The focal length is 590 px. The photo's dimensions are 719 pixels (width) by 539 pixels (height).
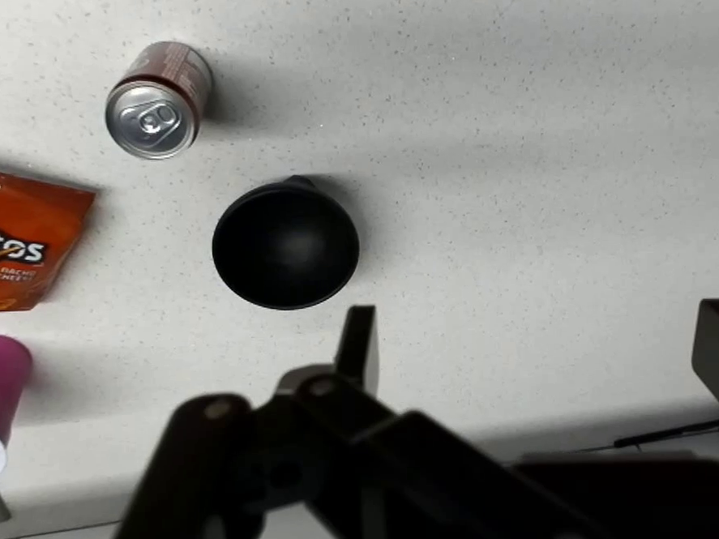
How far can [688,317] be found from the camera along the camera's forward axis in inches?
27.02

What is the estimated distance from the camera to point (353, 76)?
49.3 cm

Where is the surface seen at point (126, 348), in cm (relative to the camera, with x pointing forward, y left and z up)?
(63.5, 23.5, -8.1)

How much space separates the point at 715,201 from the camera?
59.5cm

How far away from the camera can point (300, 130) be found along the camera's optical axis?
51.6cm

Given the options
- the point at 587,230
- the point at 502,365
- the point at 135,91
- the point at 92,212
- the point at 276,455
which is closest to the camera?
the point at 276,455

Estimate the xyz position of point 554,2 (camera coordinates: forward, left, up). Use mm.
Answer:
(469, -159, 218)

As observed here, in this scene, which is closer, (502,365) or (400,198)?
(400,198)

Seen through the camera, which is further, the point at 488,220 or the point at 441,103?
the point at 488,220

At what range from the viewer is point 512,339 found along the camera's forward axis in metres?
0.68

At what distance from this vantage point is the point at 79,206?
1.688 feet

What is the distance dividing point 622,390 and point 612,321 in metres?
0.13

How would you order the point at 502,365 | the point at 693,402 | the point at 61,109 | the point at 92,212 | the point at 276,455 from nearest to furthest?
the point at 276,455 → the point at 61,109 → the point at 92,212 → the point at 502,365 → the point at 693,402

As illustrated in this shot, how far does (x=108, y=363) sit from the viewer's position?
64.5 centimetres

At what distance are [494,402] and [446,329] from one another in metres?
0.15

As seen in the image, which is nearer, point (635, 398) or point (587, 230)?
point (587, 230)

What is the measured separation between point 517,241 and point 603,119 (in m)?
0.15

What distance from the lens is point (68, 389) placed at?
66.1cm

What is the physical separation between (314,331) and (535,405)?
315mm

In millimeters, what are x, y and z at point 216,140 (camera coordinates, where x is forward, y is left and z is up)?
(516, 118, 109)

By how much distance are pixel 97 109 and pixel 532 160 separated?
37.4 centimetres

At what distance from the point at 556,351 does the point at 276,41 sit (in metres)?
0.47

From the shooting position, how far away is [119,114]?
1.299ft
